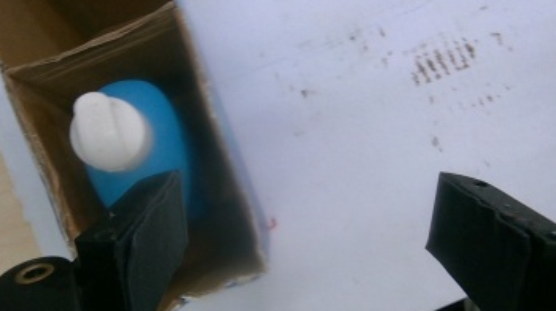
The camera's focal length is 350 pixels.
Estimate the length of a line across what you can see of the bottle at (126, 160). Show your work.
True span: about 5.2 cm
Endpoints: (88, 175), (184, 138)
Apparent span = sqrt((184 - 88)^2 + (175 - 138)^2) = 103 px
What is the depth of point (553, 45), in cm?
36.2
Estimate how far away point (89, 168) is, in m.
0.177
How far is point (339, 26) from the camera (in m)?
0.352
